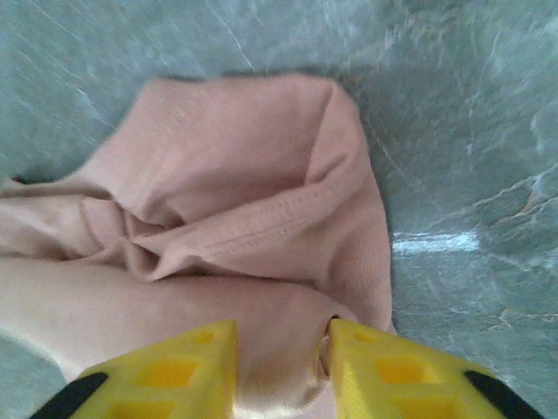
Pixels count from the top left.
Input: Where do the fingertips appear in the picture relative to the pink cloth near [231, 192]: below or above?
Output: below
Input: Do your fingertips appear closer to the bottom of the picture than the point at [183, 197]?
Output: yes
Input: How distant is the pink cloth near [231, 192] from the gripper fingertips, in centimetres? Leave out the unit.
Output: 5.4
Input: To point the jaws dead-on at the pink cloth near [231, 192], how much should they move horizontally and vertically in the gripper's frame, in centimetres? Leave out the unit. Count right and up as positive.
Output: -1.9, 2.3
